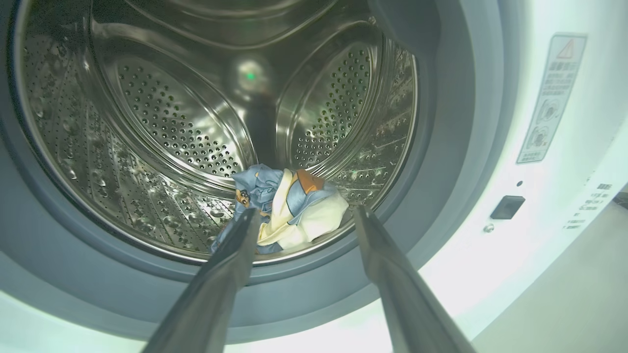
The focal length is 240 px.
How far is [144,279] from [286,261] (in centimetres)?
13.1

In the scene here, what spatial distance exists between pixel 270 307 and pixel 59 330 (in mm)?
147

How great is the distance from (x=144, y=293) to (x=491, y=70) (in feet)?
0.923

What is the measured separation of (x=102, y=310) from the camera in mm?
169

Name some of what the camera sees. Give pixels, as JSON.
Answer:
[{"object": "clothes", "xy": [289, 206]}, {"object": "drum", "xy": [171, 123]}]

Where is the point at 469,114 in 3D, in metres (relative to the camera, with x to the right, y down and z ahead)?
(0.070, -0.025, 0.107)

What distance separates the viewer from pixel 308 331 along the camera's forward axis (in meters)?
0.198

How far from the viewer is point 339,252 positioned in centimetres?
24.1

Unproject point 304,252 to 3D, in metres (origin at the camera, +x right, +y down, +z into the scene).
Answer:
(-0.009, 0.086, 0.255)

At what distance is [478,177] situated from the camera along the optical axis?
0.118 m

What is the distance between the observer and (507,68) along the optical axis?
0.283ft

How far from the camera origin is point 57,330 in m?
0.141

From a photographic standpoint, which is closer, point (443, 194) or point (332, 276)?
point (443, 194)

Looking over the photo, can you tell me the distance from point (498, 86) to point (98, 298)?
0.278m

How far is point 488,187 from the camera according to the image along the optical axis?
0.405 feet

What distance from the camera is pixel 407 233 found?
0.176 m

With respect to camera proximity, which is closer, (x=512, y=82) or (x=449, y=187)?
(x=512, y=82)
